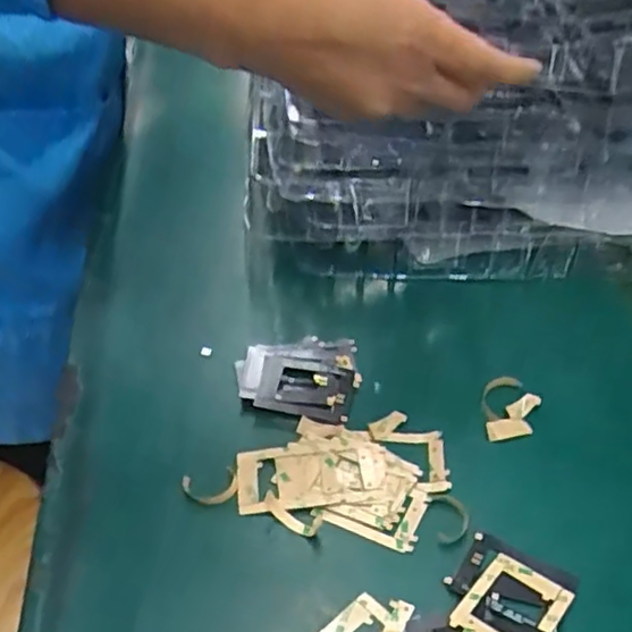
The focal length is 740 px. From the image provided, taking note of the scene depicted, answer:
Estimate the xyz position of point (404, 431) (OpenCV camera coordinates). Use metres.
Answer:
(0.049, 0.066, 0.405)

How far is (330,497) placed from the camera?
370mm

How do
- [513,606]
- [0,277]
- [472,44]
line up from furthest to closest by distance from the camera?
[0,277]
[472,44]
[513,606]

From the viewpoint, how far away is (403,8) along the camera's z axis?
38.4 centimetres

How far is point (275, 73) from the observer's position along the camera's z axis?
1.343 ft

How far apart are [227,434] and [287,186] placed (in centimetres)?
17.3

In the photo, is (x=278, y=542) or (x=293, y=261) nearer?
(x=278, y=542)

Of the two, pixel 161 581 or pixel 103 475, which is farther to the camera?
pixel 103 475

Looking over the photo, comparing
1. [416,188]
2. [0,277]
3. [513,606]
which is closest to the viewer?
[513,606]

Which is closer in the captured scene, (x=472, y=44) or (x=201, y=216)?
(x=472, y=44)

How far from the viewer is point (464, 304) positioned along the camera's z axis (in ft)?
1.692

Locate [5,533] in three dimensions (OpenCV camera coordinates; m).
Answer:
(-0.296, 0.207, 0.674)

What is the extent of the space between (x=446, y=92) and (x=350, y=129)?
0.088 metres

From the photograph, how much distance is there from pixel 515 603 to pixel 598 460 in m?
0.108

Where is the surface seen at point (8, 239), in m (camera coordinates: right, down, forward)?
(-0.219, -0.050, 0.545)

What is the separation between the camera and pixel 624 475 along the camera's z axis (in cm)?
38.7

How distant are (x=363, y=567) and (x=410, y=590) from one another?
0.084ft

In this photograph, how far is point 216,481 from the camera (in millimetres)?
383

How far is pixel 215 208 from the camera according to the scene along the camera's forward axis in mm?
586

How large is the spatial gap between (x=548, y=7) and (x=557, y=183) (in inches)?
5.48

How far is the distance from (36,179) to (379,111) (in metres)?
0.270

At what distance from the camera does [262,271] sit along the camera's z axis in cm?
53.0

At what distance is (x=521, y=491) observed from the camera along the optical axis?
37.8cm
